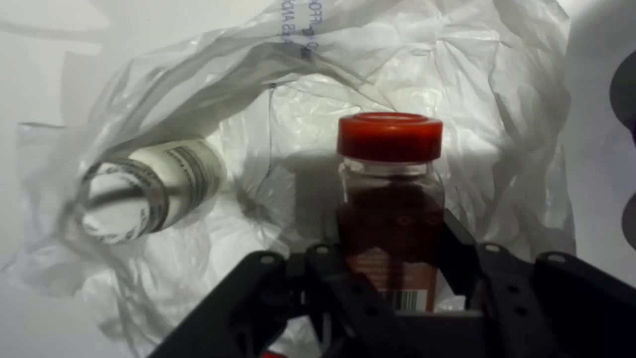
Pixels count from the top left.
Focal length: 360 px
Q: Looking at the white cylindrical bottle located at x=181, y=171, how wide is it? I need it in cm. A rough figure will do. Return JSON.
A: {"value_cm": 4}
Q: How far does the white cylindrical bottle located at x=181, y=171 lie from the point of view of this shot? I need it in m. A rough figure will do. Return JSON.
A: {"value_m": 0.19}
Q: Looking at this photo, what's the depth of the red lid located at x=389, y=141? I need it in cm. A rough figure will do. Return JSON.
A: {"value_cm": 14}
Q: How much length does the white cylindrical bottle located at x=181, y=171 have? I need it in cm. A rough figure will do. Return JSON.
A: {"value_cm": 8}
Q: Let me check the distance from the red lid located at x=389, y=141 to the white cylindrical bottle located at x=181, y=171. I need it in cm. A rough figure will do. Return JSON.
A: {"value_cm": 11}
